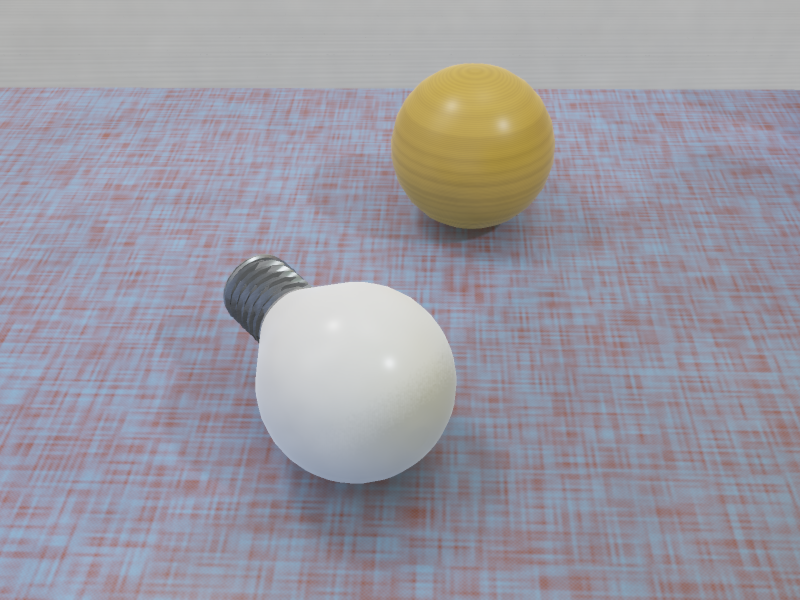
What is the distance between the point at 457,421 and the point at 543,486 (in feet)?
0.122

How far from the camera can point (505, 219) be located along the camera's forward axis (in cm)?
37.7

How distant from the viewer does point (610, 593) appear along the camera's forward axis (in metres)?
0.253

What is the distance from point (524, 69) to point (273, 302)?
56.2 cm

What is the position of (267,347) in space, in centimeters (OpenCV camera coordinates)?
(-3.8, 1.4, 26.6)

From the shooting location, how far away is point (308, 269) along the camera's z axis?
1.227ft

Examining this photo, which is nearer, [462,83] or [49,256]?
[462,83]

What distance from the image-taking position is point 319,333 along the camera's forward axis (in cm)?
25.4

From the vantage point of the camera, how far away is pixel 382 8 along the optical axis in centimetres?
77.2

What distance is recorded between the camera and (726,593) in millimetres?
253

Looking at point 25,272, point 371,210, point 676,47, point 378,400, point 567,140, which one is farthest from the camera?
point 676,47

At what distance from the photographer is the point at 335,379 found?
0.249m

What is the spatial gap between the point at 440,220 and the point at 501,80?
0.060m

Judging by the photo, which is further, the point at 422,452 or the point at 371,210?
the point at 371,210

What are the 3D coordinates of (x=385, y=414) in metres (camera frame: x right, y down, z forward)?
(-0.004, 0.031, 0.250)

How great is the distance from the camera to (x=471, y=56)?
79.4 cm

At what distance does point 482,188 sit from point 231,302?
0.109m
